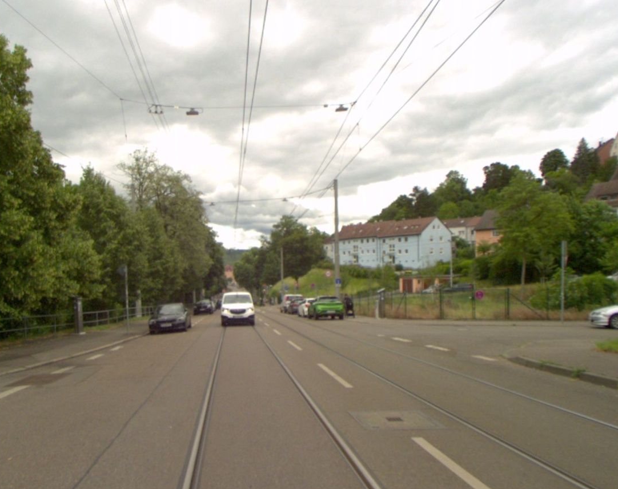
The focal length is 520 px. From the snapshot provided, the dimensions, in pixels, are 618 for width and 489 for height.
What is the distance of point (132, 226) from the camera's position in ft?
94.0

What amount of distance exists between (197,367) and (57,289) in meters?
11.0

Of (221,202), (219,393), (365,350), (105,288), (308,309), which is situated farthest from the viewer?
(221,202)

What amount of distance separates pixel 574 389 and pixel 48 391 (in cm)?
953

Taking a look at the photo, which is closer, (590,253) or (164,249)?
(164,249)

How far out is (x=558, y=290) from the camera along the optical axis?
2965 centimetres

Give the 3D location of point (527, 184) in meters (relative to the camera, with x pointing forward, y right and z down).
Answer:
(69.14, 25.51, -6.85)

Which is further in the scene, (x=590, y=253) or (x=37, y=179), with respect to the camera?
(x=590, y=253)

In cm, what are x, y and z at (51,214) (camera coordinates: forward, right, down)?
(1975, -1048, -122)

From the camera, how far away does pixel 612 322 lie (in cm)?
2228

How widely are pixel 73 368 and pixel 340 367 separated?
7.27 meters

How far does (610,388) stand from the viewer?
8.76 m

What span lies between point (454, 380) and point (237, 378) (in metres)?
4.20

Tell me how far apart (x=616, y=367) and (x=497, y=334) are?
10849 millimetres

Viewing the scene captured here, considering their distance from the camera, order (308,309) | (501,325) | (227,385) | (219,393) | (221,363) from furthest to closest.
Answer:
(308,309), (501,325), (221,363), (227,385), (219,393)

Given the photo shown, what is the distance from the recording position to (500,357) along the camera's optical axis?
1424 cm

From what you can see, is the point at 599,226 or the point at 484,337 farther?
the point at 599,226

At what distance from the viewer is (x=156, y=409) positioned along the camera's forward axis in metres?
7.42

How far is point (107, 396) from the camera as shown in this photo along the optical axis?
28.2ft

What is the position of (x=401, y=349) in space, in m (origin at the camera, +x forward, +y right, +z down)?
(16.17, 2.65, 3.22)

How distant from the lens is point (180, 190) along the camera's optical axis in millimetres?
49943

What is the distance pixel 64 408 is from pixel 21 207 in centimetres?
1477

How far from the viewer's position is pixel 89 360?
48.1 ft
